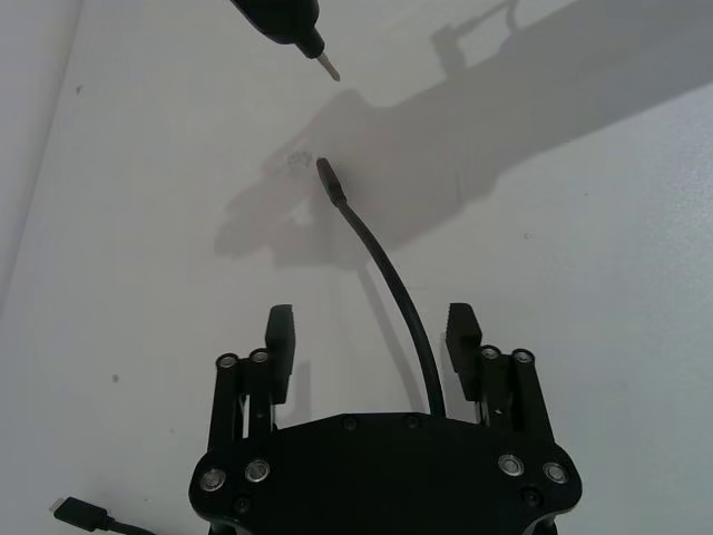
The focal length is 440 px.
The depth of the plug at (324,173) is 235 mm.
The direct distance between the point at (516,20) and the plug at (324,173) works out to 131 mm.
As for the point at (421,124) and the point at (543,266), the farther away is the point at (421,124).
Measured from the camera, the point at (358,124) is 247 mm away.
Between the point at (516,20) and the point at (97,88), the one more in the foreground is the point at (516,20).
Relative to the camera, the point at (246,138) sits at a depth of 279 mm.
